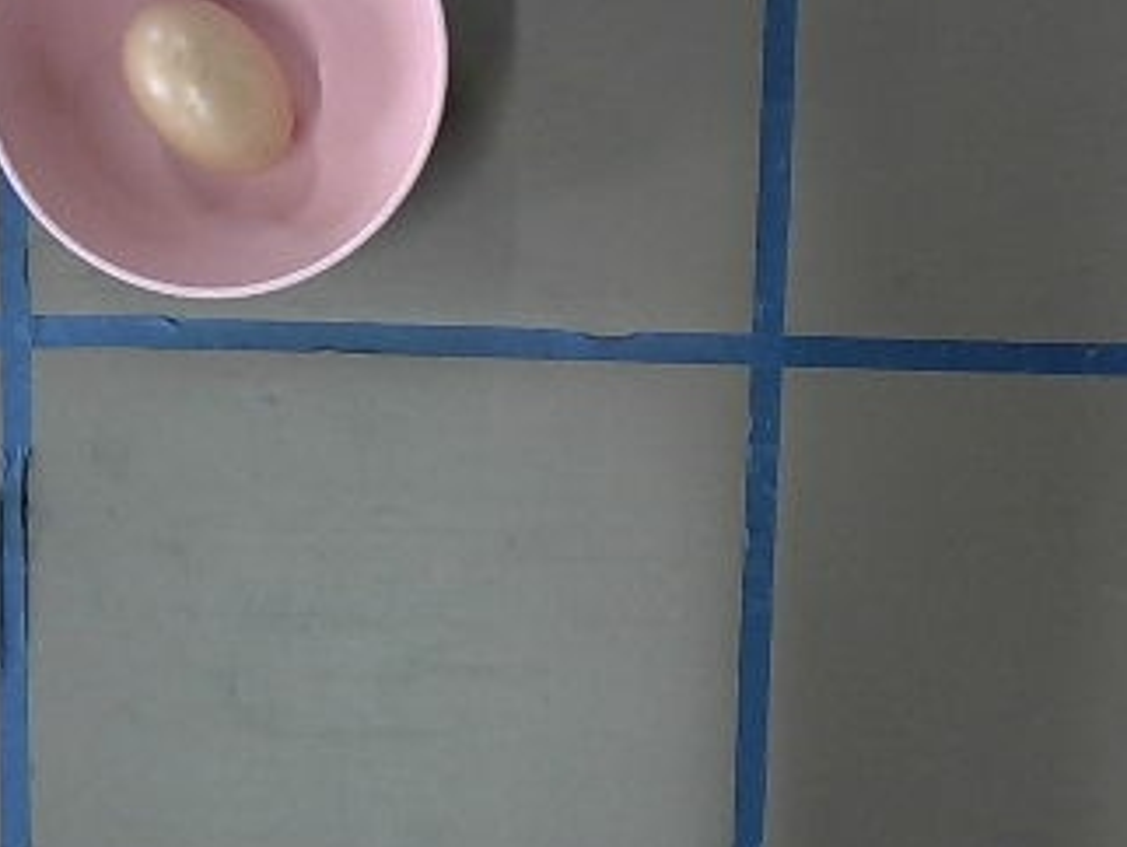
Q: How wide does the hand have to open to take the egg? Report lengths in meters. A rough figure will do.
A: approx. 0.06 m
